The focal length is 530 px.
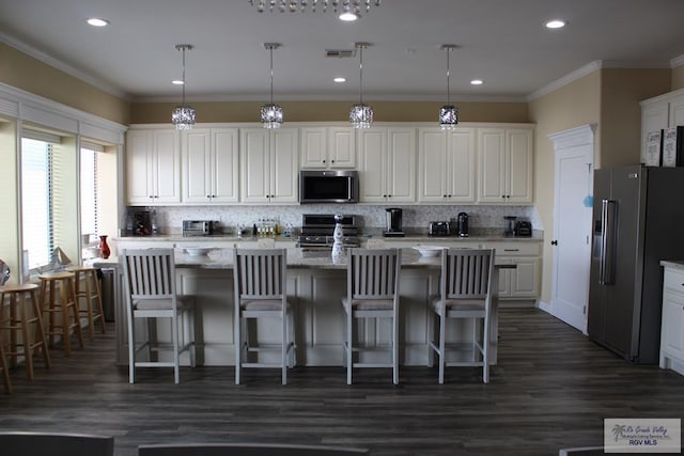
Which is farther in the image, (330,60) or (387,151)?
(387,151)

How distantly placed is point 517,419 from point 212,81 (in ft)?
16.7

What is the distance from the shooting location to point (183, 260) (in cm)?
443

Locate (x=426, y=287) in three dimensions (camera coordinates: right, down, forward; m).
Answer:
(0.73, 0.51, 4.49)

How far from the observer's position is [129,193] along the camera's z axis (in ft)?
23.8

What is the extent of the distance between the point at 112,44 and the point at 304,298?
2.92m

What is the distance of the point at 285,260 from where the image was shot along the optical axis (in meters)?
4.00

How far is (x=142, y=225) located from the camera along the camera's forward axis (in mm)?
7418

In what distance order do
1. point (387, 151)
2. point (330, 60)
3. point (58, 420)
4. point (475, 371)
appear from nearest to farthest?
point (58, 420) → point (475, 371) → point (330, 60) → point (387, 151)

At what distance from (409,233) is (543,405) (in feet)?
13.0

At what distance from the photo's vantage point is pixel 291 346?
4.39m

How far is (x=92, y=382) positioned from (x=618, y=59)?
5770mm

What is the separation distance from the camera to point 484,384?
412cm

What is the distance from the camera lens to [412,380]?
4.20 metres

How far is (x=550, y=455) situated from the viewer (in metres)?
2.98

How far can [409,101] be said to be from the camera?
742 cm

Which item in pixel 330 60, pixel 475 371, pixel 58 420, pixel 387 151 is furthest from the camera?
pixel 387 151

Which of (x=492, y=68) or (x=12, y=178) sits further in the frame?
(x=492, y=68)

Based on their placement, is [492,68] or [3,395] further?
[492,68]

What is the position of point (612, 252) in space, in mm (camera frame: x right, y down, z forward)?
(2519, 229, 4891)

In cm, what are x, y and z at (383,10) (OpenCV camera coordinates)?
(31, -164, 396)

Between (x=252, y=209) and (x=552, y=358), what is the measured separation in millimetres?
4440

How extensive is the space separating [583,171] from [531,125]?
60.7 inches
